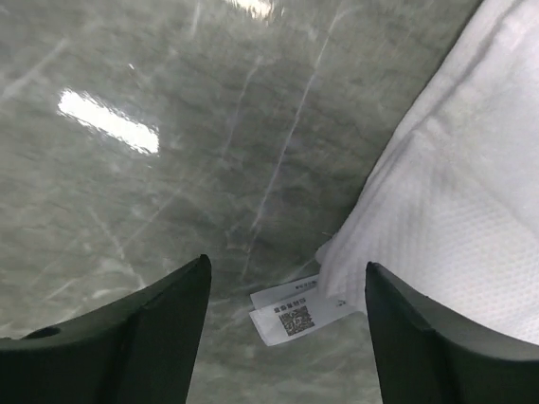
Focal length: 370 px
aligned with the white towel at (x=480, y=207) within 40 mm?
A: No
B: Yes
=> A
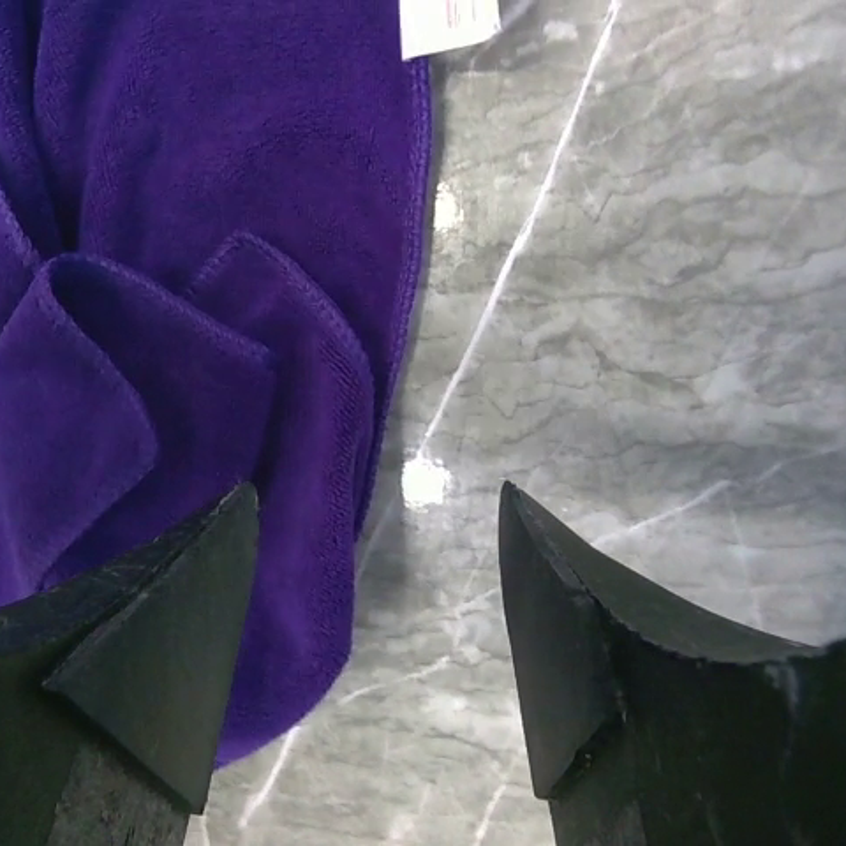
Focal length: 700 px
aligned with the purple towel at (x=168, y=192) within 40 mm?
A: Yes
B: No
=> B
